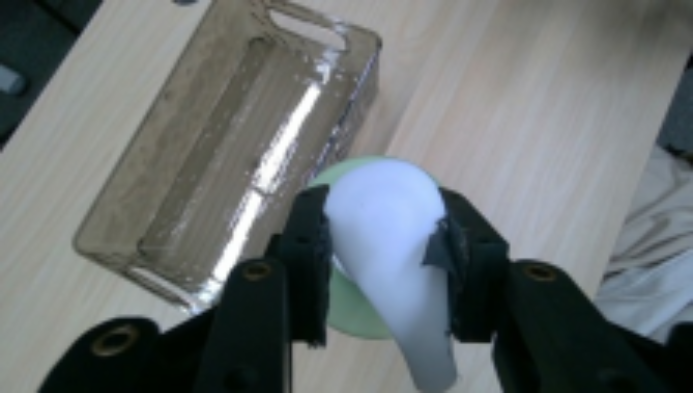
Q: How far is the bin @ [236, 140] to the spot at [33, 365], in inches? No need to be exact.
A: 11
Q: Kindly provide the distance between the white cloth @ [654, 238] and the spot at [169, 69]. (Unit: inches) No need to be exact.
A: 20
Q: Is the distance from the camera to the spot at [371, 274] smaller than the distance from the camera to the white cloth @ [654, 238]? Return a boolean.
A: true
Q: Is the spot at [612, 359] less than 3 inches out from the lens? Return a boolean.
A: true
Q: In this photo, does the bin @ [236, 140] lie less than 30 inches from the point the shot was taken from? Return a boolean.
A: true
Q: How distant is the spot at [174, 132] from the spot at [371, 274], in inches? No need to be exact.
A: 12
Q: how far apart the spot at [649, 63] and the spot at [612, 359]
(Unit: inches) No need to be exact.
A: 17
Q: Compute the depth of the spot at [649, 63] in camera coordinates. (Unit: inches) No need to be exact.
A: 14
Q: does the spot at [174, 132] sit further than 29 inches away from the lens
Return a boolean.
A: false
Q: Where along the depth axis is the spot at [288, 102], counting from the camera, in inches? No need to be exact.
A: 15
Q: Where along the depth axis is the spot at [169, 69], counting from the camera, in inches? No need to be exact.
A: 15
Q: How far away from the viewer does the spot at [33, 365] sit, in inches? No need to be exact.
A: 13
